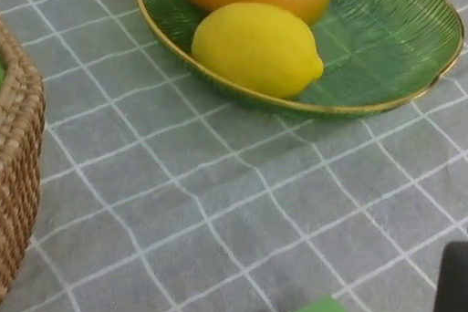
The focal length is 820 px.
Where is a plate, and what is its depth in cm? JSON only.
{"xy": [390, 29], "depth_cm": 65.4}
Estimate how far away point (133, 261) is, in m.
0.47
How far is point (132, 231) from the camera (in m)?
0.49
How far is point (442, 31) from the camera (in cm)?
61.7
